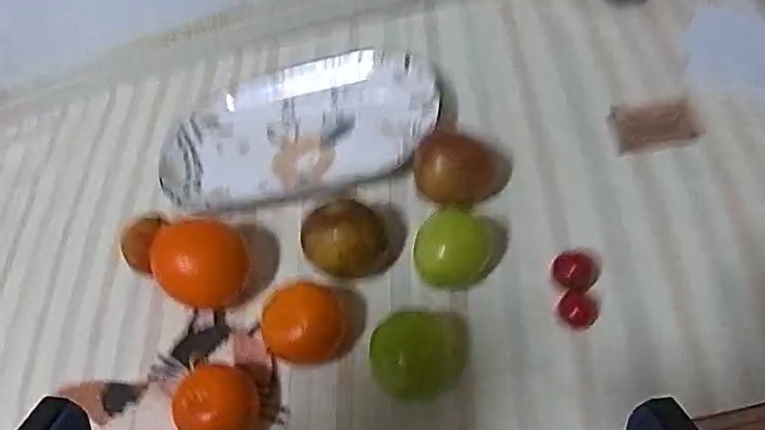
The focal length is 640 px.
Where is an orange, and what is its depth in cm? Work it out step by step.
Position in the image: (199, 259)
Edge pixels: (199, 219), (199, 311)
Apparent span = 311 - 219 = 92 px
Real span ~ 7.1 cm
Depth = focal length * real span / apparent span = 640 * 7.1 / 92 = 49.4 cm
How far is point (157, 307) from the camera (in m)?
0.532
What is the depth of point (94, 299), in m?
0.560
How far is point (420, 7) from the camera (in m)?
0.668
